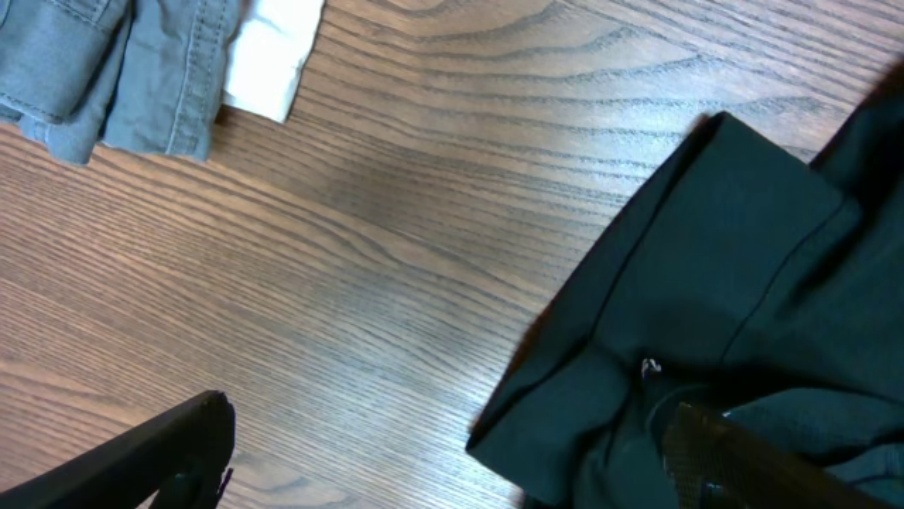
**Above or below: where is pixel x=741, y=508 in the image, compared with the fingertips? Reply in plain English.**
Pixel x=741, y=508 appears below the fingertips in the image.

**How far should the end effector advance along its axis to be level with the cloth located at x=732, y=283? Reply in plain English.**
About 108 millimetres.

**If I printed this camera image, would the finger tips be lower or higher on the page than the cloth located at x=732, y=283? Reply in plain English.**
The finger tips are lower in the camera image.

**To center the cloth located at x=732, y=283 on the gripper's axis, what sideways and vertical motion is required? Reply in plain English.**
To center the cloth located at x=732, y=283 on the tool axis, the gripper moves 126 millimetres right and 29 millimetres down.

